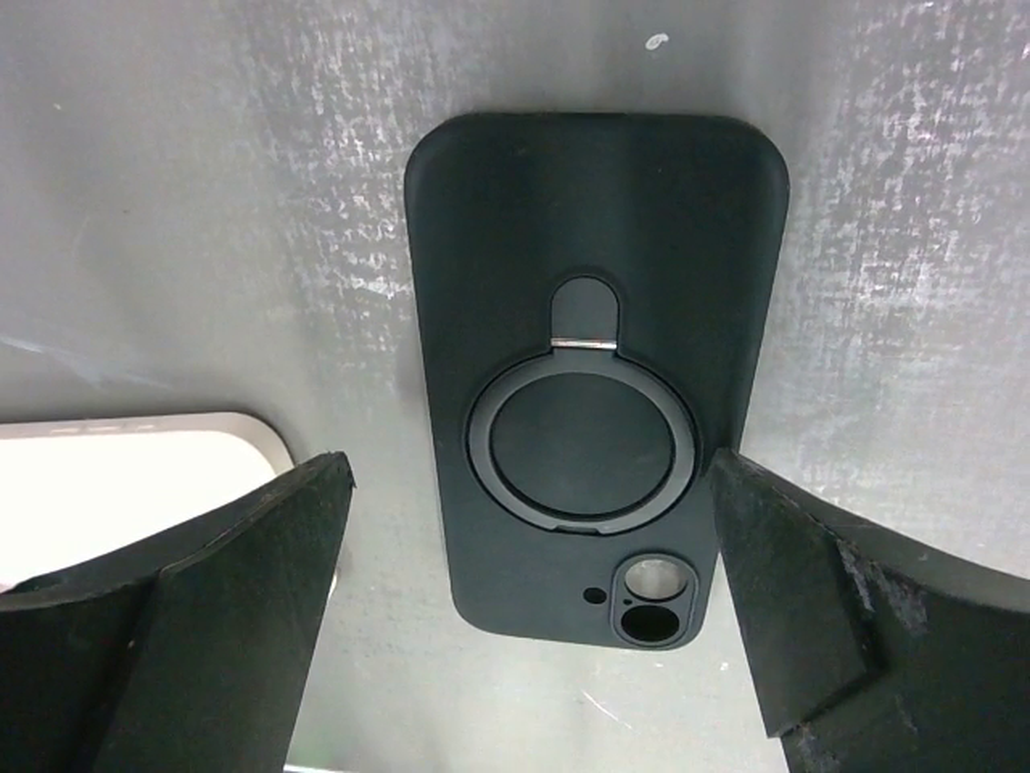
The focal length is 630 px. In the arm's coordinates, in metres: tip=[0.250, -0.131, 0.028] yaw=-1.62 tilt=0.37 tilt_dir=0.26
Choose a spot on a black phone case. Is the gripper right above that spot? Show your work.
Black phone case: pixel (599, 274)
Spot straight below the gripper: (531, 449)
Offset right in the picture ≈ 0.015 m
Offset up in the picture ≈ 0.047 m
Picture right, in the arm's axes = (cos(yaw), sin(yaw)) = (cos(-1.62), sin(-1.62)) = (-0.049, -0.999)
Picture up, in the arm's axes = (-sin(yaw), cos(yaw)) = (0.999, -0.049)
Move = offset right · picture right + offset up · picture up = 0.015 · (-0.049, -0.999) + 0.047 · (0.999, -0.049) = (0.046, -0.017) m
New position = tip + move = (0.250, -0.131) + (0.046, -0.017) = (0.296, -0.148) m
Distance to move = √(0.046² + (-0.017)²) = 0.049 m
Lined up (within 0.02 m)? 0.049 ≥ 0.02, so no
